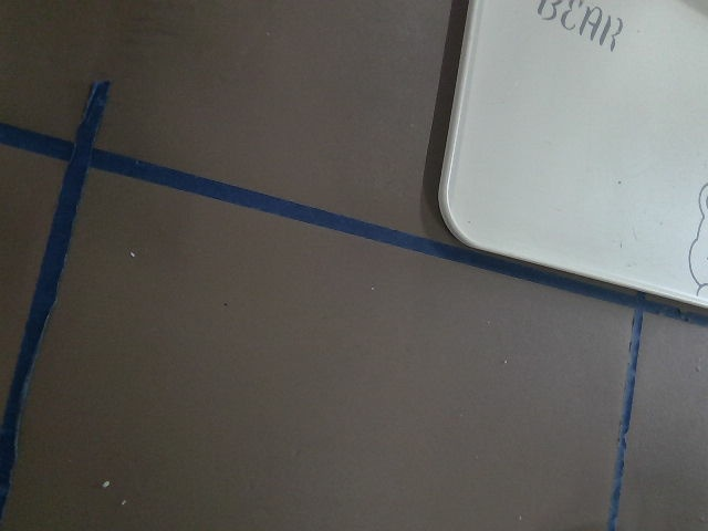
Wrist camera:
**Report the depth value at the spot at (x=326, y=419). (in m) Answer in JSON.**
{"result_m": 0.300}

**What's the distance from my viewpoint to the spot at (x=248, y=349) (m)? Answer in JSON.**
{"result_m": 0.284}

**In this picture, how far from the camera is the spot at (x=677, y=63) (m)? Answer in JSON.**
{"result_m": 0.425}

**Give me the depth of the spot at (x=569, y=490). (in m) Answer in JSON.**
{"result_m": 0.371}

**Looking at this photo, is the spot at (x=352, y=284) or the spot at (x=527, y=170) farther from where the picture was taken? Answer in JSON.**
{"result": "spot at (x=527, y=170)"}

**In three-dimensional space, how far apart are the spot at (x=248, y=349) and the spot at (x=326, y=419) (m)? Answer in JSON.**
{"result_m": 0.063}

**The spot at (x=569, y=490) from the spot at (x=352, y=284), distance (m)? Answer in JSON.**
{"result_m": 0.226}

